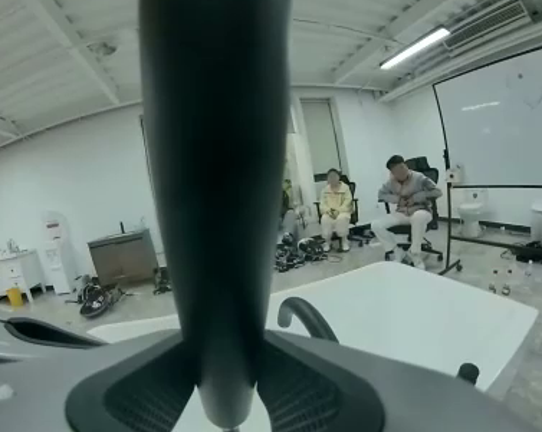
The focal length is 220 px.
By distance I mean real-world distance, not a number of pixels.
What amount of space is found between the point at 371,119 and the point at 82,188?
16.689ft

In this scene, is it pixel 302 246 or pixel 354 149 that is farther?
pixel 354 149

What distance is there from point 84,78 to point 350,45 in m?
3.511

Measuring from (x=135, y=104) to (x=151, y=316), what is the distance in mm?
3013

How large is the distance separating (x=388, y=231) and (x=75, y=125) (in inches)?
177.34

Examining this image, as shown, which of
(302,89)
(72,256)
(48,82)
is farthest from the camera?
(302,89)

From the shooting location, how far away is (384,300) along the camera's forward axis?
0.985 m

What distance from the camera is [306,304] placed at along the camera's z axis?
25.0cm

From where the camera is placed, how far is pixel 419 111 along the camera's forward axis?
3475 millimetres

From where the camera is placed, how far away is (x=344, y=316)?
93.6 cm

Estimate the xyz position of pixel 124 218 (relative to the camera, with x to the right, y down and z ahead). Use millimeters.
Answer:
(-2156, 26, 2759)

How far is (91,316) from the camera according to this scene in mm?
1704

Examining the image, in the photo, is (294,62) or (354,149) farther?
(354,149)

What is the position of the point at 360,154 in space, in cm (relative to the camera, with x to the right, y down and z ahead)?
(161.5, -110.3, 383.2)

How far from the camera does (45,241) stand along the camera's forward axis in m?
2.127

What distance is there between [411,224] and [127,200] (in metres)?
3.567

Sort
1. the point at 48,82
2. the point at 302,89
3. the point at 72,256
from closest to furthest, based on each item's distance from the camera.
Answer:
the point at 48,82 → the point at 72,256 → the point at 302,89

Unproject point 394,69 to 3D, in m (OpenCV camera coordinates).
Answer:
(2.239, -2.533, 3.278)

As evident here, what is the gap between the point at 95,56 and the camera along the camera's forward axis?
5.199ft

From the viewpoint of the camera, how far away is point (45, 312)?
1.700 m

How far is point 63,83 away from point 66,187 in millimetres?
1536

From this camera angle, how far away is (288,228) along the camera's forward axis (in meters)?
3.150

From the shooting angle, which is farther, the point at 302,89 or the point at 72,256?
the point at 302,89
